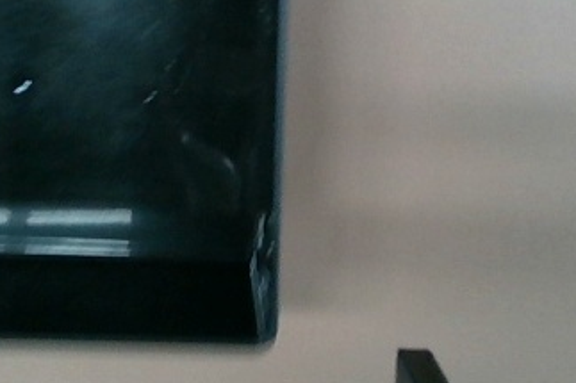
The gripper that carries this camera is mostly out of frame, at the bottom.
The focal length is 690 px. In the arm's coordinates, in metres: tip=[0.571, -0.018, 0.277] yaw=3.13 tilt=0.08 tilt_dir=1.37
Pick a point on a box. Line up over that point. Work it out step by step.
Box: at (27, 122)
Where the gripper would land: (230, 122)
Error right in the image ≈ -0.129 m
Error up in the image ≈ 0.002 m
Image right, in the arm's axes = (cos(yaw), sin(yaw)) = (cos(3.13), sin(3.13)) = (-1.000, 0.012)
Image up, in the arm's axes = (-sin(yaw), cos(yaw)) = (-0.012, -1.000)
Move = error right × image right + error up × image up = -0.129 × (-1.000, 0.012) + 0.002 × (-0.012, -1.000) = (0.129, -0.004) m
New position = tip + move = (0.571, -0.018) + (0.129, -0.004) = (0.700, -0.022) m
Distance to move = √(0.129² + (-0.004)²) = 0.129 m
Lined up before the move (within 0.02 m)? 0.129 ≥ 0.02, so no
